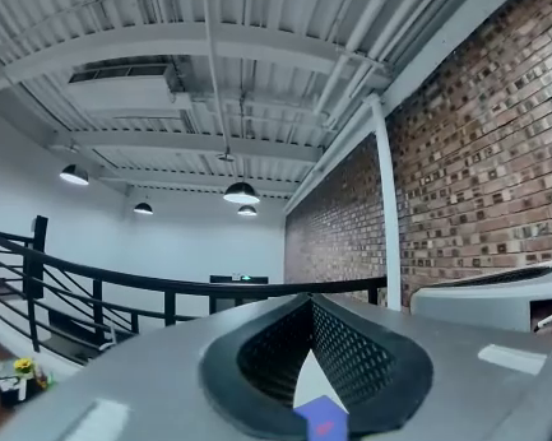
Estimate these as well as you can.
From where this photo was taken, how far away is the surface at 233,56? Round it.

The depth is 127 centimeters.

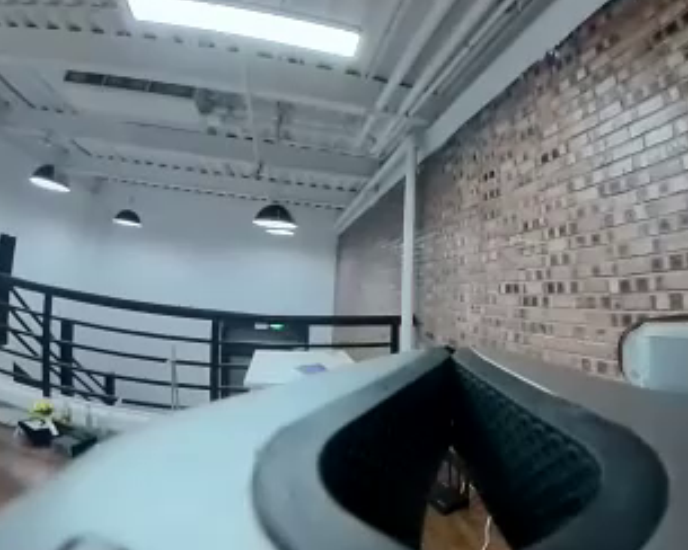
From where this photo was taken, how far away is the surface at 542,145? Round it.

The depth is 132 centimeters.

